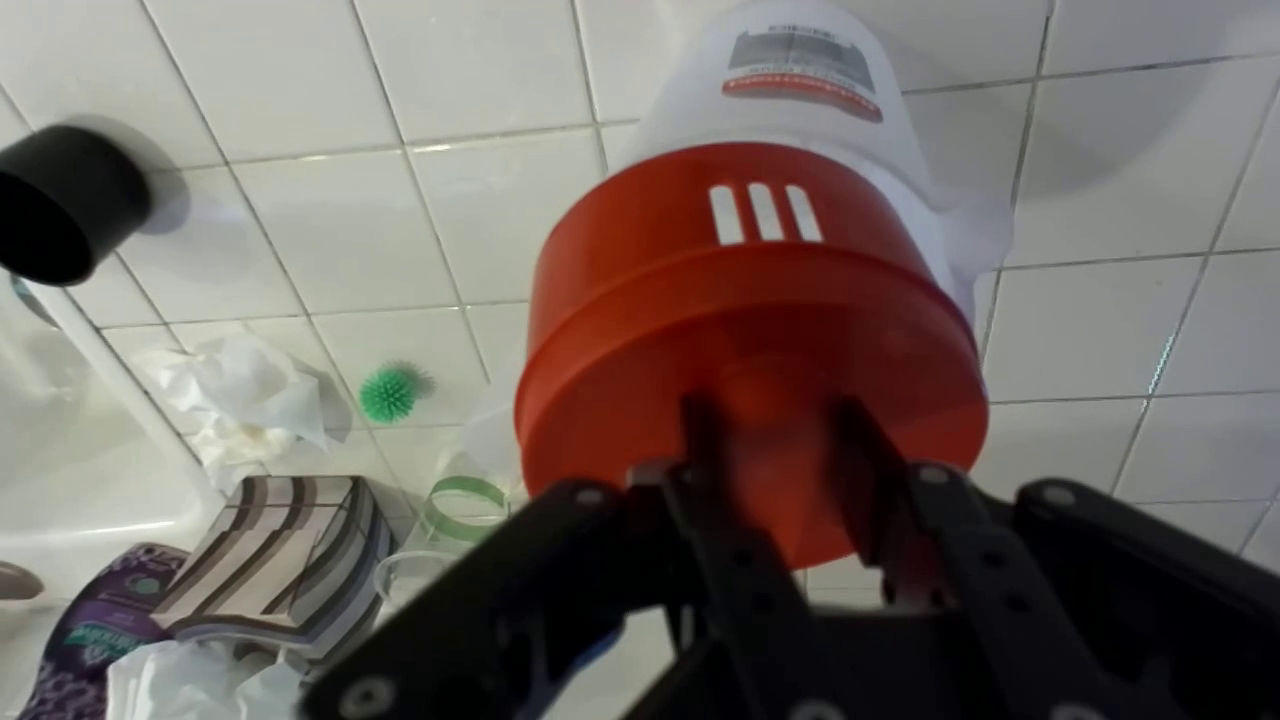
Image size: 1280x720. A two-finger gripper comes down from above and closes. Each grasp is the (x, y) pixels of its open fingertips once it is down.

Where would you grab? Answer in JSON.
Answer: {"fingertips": [[355, 367], [431, 402]]}

